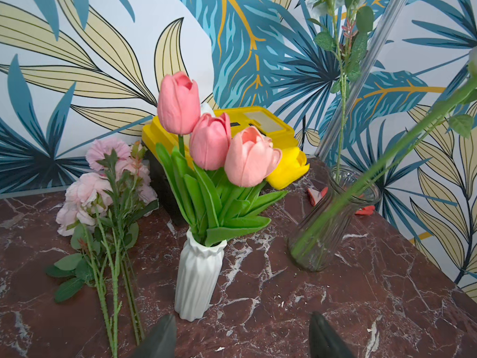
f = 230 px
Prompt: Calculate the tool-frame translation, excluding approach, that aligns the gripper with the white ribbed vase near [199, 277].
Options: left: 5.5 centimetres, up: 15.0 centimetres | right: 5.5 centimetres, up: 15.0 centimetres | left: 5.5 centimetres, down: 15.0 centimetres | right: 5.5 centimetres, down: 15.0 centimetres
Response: left: 5.5 centimetres, down: 15.0 centimetres

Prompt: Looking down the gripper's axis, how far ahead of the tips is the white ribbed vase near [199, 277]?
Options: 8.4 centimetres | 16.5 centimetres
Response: 16.5 centimetres

